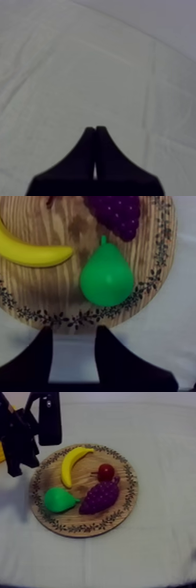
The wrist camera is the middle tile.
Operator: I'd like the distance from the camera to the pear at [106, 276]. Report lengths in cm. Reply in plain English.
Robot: The depth of the pear at [106, 276] is 24.7 centimeters.
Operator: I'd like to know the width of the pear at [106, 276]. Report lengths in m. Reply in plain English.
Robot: The estimated width of the pear at [106, 276] is 0.072 meters.
